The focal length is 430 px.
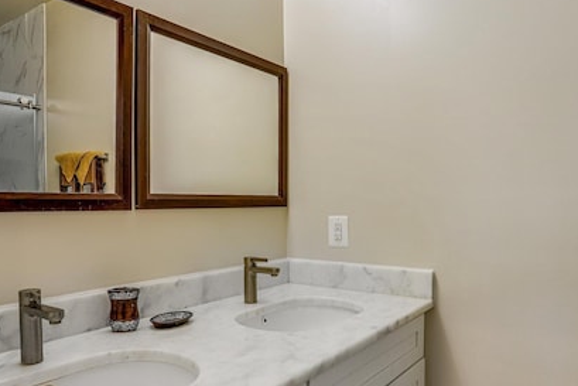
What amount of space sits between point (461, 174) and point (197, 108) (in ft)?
2.82

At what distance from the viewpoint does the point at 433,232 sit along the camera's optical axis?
1433 millimetres

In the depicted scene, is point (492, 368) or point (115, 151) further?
point (492, 368)

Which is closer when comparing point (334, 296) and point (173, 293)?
point (173, 293)

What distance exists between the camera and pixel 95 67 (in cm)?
111

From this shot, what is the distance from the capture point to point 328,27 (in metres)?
1.67

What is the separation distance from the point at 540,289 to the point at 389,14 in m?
1.00

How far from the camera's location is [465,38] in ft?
4.60

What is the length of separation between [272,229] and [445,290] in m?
0.65

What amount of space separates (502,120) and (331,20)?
2.37 ft

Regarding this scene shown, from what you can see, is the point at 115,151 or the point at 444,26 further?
the point at 444,26

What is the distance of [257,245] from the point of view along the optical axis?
1.60 m

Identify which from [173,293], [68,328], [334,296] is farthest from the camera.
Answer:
[334,296]

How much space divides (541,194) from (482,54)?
455 mm

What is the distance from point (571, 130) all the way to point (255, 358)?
1047mm

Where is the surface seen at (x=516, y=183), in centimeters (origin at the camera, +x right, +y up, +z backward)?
(66, 3, -131)

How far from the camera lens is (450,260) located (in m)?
1.40

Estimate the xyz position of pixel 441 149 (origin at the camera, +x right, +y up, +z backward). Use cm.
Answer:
(48, 14, -143)

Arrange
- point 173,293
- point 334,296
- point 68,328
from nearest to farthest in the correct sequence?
1. point 68,328
2. point 173,293
3. point 334,296

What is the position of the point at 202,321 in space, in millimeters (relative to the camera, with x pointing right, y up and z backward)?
(-234, -348, -1144)

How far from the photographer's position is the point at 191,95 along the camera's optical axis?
1373mm

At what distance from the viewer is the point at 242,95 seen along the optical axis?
1565mm

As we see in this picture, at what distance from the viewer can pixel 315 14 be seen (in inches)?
67.4
